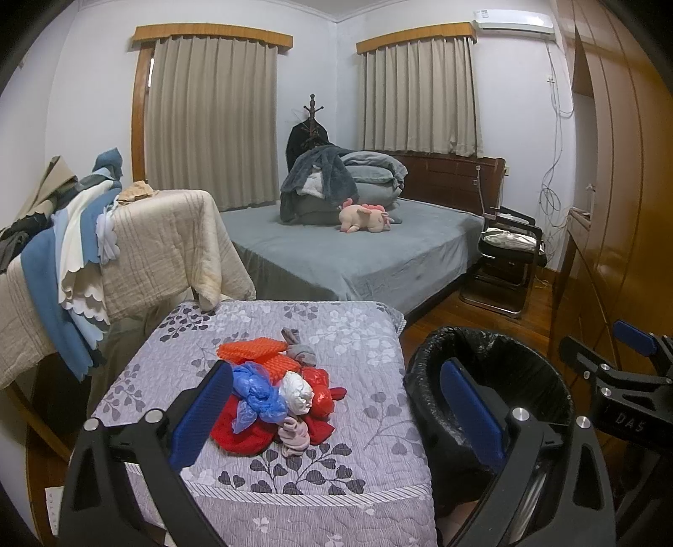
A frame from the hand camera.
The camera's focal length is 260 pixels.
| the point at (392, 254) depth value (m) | 1.112 |
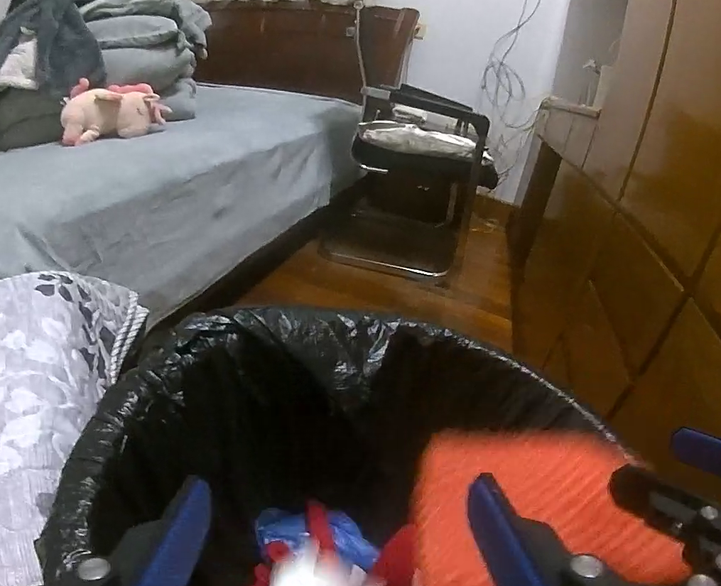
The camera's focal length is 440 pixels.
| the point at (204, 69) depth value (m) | 2.249 |
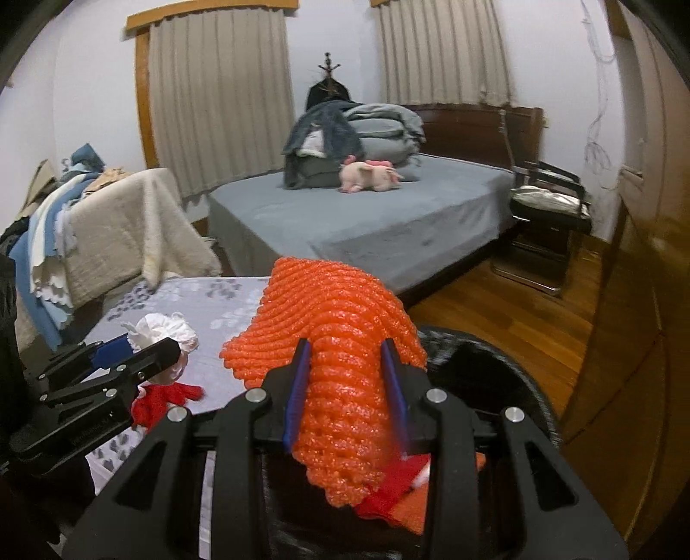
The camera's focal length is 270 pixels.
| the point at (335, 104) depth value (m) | 1.344 |
